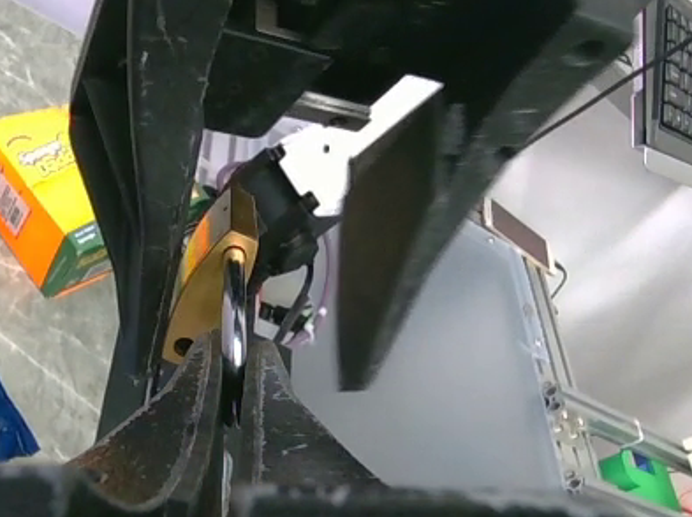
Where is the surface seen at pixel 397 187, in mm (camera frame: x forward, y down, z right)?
(195, -20, 14)

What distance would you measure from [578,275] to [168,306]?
1.160 m

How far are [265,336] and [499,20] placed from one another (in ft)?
1.607

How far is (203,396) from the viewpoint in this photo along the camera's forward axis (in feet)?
0.341

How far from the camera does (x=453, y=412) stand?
0.740 meters

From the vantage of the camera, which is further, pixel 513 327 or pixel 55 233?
pixel 513 327

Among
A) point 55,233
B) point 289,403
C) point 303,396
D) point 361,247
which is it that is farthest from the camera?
point 303,396

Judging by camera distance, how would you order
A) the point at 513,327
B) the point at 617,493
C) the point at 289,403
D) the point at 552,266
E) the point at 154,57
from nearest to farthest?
the point at 289,403, the point at 154,57, the point at 617,493, the point at 513,327, the point at 552,266

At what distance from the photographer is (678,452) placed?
0.974 m

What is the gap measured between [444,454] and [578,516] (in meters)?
0.689

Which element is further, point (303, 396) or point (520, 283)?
point (520, 283)

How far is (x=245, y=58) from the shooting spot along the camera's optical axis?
0.175m

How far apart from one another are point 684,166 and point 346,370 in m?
0.599

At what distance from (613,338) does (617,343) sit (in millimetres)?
23

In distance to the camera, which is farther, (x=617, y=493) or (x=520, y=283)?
(x=520, y=283)

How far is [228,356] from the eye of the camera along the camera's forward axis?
0.416 feet

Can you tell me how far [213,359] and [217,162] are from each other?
582 mm

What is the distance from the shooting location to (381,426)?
659 millimetres

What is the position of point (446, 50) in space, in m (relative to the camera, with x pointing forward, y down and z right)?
(0.178, -0.053, 0.025)

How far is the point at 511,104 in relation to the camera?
167 mm

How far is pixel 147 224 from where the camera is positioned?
5.99 inches

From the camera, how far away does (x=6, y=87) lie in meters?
0.591

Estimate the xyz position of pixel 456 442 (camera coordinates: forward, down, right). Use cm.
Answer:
(71.8, 18.9, 11.2)
